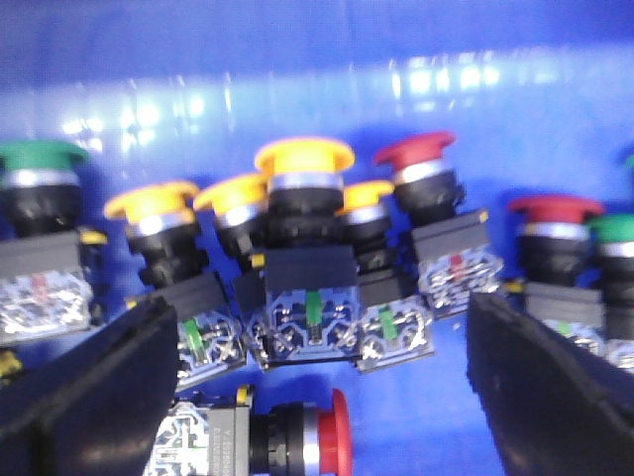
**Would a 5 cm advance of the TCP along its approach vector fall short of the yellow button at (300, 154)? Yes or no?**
Yes

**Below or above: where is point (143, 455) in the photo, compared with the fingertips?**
Below

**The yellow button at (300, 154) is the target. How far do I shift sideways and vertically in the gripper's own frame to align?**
Left by 0.5 cm / up by 3.1 cm

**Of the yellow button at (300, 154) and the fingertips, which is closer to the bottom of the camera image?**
The fingertips

